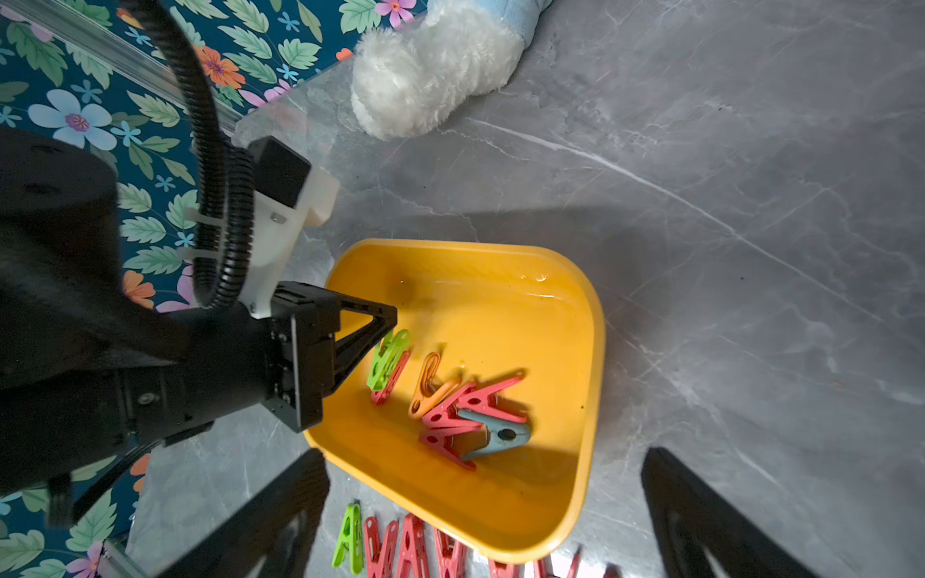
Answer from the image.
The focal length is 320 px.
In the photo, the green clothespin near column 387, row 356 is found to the left of the gripper.
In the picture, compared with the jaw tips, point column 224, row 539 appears lower.
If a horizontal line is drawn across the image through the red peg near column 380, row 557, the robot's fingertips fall above it.
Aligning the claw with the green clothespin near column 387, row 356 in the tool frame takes 3.2 inches left and 3.9 inches down.
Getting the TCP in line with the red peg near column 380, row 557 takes 3.1 inches left and 8.6 inches down.
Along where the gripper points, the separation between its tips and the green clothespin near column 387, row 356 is 6.8 inches.
